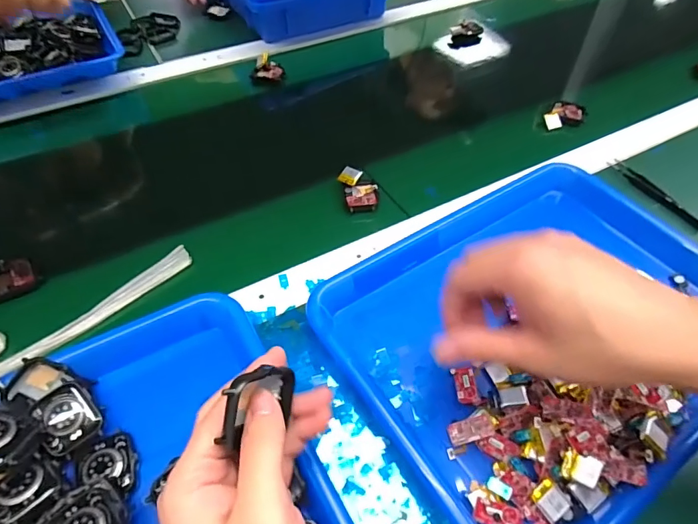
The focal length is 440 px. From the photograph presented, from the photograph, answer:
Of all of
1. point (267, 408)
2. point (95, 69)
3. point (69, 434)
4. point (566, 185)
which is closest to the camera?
point (267, 408)

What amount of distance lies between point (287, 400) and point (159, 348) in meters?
0.167

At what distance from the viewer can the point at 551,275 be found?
219 millimetres

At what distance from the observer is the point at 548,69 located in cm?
172.3

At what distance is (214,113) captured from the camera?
105.5cm

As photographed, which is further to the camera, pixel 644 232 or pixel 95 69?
pixel 95 69

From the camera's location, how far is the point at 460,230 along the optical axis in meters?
0.417

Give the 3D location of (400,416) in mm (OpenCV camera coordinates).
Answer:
(38, 114, 324)

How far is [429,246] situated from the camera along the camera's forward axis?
40.5cm

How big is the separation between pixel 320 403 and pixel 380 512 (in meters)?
0.103

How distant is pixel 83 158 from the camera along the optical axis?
96.2cm

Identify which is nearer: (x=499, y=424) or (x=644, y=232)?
(x=499, y=424)

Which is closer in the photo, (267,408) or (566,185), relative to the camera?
(267,408)

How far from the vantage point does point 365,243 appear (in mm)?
427

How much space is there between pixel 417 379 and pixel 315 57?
585 millimetres

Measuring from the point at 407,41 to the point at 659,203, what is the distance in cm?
88.7

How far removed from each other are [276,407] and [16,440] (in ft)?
0.603

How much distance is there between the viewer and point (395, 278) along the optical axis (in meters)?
0.394

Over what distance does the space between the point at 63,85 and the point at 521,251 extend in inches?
24.25

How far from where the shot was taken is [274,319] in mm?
375

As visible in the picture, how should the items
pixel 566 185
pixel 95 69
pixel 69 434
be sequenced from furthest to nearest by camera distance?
1. pixel 95 69
2. pixel 566 185
3. pixel 69 434

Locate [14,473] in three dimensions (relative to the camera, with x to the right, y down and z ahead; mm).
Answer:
(-203, 128, 267)

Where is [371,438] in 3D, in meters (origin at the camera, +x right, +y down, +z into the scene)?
(0.016, 0.124, 0.310)
